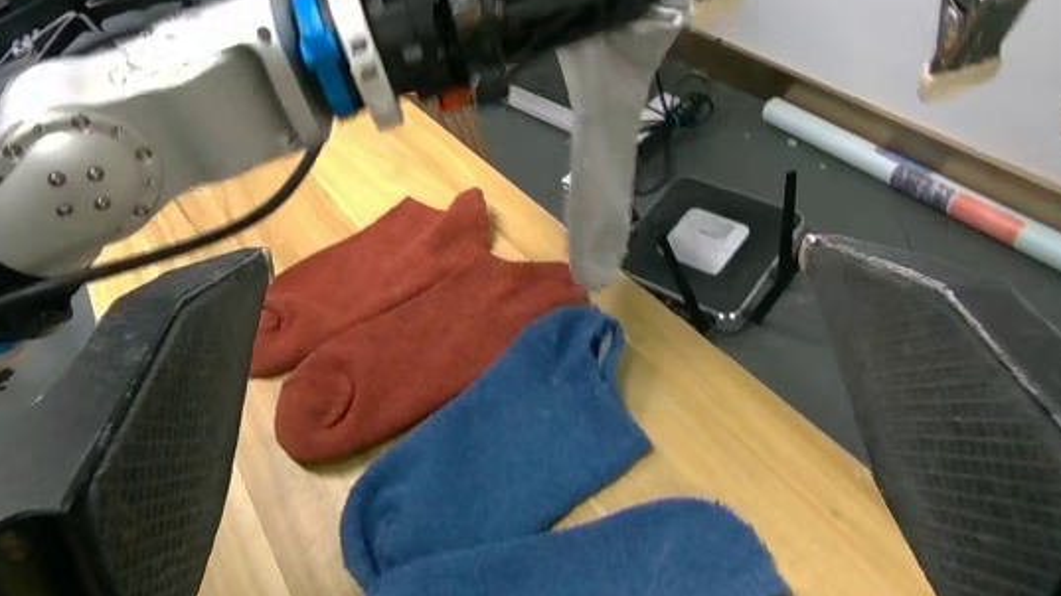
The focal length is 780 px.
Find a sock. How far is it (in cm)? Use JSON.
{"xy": [542, 435], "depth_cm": 37.9}
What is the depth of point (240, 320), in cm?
9.2
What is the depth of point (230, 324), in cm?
8.8
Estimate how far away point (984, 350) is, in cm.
6.9
